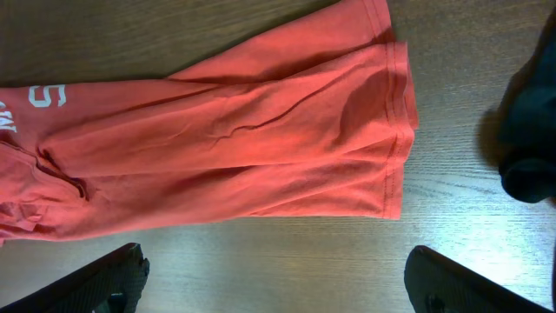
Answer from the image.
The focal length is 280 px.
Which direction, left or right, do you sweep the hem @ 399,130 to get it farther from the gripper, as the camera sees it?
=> Right.
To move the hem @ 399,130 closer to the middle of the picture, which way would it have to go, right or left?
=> Left.
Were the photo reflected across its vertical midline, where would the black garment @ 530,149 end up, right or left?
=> Left.
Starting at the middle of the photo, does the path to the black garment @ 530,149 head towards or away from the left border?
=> Away from.
